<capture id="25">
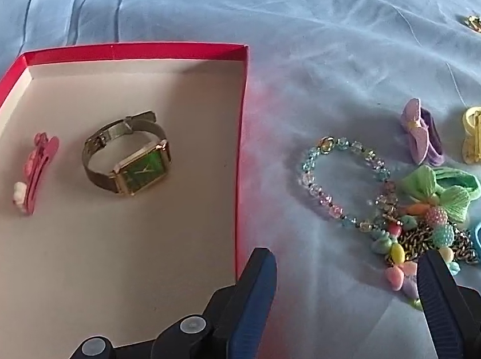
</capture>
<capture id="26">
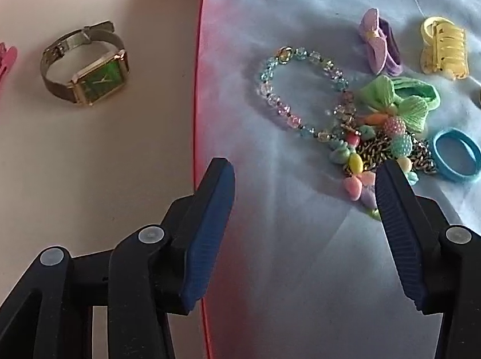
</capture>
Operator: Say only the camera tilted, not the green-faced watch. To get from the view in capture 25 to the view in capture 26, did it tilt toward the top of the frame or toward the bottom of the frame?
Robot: toward the bottom of the frame
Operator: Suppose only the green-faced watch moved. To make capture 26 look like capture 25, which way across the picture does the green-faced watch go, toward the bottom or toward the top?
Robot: toward the bottom
